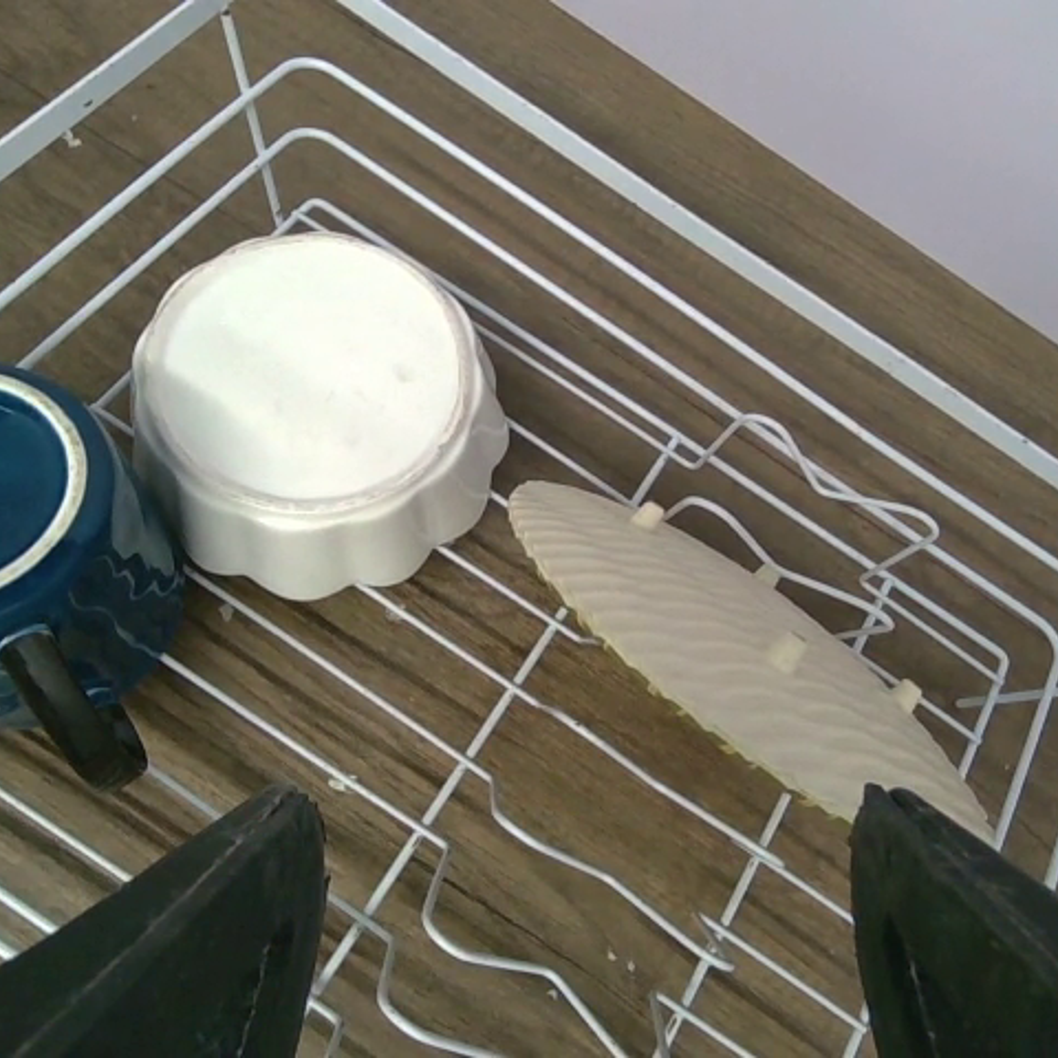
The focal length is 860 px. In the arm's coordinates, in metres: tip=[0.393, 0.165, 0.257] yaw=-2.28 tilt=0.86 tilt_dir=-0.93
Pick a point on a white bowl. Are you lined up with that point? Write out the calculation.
White bowl: at (322, 424)
Where the gripper would land if it went straight down: (422, 870)
Offset right in the picture ≈ -0.050 m
Offset up in the picture ≈ 0.139 m
Picture right, in the arm's axes = (cos(yaw), sin(yaw)) = (cos(-2.28), sin(-2.28)) = (-0.651, -0.759)
Picture up, in the arm's axes = (-sin(yaw), cos(yaw)) = (0.759, -0.651)
Move = offset right × picture right + offset up × picture up = -0.050 × (-0.651, -0.759) + 0.139 × (0.759, -0.651) = (0.138, -0.053) m
Goal = tip + move = (0.393, 0.165) + (0.138, -0.053) = (0.531, 0.112) m
Distance to move = √(0.138² + (-0.053)²) = 0.148 m
Lined up (within 0.02 m)? 0.148 ≥ 0.02, so no
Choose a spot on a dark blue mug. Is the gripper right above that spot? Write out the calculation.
Dark blue mug: at (29, 563)
Where the gripper would land if it went straight down: (422, 870)
Offset right in the picture ≈ -0.111 m
Offset up in the picture ≈ 0.068 m
Picture right, in the arm's axes = (cos(yaw), sin(yaw)) = (cos(-2.28), sin(-2.28)) = (-0.651, -0.759)
Picture up, in the arm's axes = (-sin(yaw), cos(yaw)) = (0.759, -0.651)
Move = offset right × picture right + offset up × picture up = -0.111 × (-0.651, -0.759) + 0.068 × (0.759, -0.651) = (0.124, 0.040) m
Goal = tip + move = (0.393, 0.165) + (0.124, 0.040) = (0.517, 0.205) m
Distance to move = √(0.124² + 0.040²) = 0.130 m
Lined up (within 0.02 m)? 0.130 ≥ 0.02, so no
